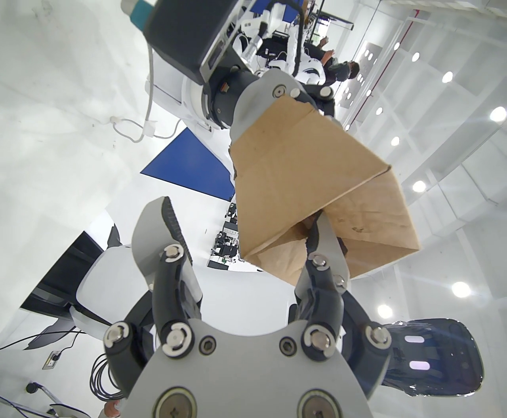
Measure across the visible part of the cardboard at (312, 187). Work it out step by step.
True size ~ 8.4 cm
Opposite edges: (238, 213), (385, 163)
Size in pixels = sqrt((385 - 238)**2 + (213 - 163)**2) = 155 px
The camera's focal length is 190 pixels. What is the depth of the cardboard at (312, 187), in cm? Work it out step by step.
Distance from the camera = focal length * true size / size in pixels = 190 * 8.4 / 155 = 10.3 cm
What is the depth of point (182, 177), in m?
1.213
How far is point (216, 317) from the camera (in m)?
0.385
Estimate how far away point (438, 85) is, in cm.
401.2
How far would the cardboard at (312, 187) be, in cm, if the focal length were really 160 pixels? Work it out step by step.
Distance from the camera = focal length * true size / size in pixels = 160 * 8.4 / 155 = 8.7 cm
